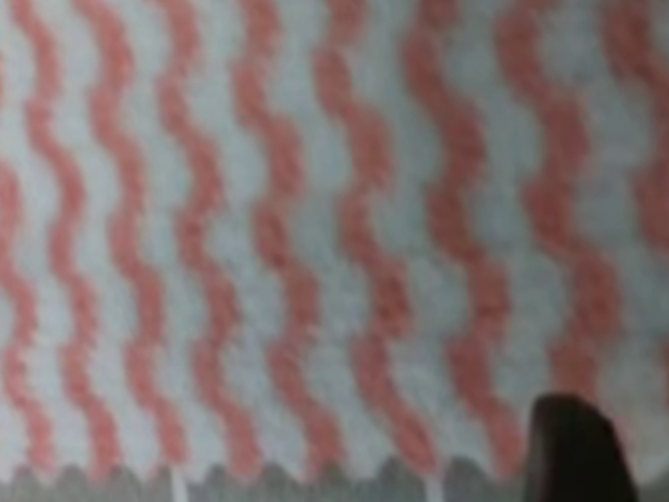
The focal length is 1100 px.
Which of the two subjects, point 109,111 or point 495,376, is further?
point 109,111

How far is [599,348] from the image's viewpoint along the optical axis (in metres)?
0.148

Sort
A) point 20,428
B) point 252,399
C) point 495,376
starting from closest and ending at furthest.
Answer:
point 495,376
point 252,399
point 20,428

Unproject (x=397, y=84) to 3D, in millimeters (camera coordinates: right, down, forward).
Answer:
(9, -24, 158)

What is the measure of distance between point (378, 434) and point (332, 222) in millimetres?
33

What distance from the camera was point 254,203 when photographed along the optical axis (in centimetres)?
17.3

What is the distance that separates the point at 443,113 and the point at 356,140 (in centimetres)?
1.5

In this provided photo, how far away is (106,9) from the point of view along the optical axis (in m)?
0.183

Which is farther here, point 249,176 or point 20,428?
point 20,428

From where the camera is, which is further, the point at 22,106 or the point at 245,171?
the point at 22,106

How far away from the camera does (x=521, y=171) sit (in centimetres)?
15.0

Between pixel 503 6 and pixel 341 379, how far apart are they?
6.0cm

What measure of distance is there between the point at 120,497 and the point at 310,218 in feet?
0.214

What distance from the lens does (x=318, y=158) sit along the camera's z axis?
0.166 m

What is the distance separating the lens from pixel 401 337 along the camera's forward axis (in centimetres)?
16.2

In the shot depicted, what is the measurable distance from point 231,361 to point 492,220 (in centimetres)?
5.1

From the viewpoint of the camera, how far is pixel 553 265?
15.0 centimetres

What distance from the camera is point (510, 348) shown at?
0.505 feet

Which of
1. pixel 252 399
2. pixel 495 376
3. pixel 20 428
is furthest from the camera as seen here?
pixel 20 428

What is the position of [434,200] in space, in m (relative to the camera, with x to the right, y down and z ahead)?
(0.014, -0.007, 0.157)

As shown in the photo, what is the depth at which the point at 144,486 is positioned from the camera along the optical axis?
7.56 inches

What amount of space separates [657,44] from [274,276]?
67mm

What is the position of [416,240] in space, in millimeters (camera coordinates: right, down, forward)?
(12, -2, 160)
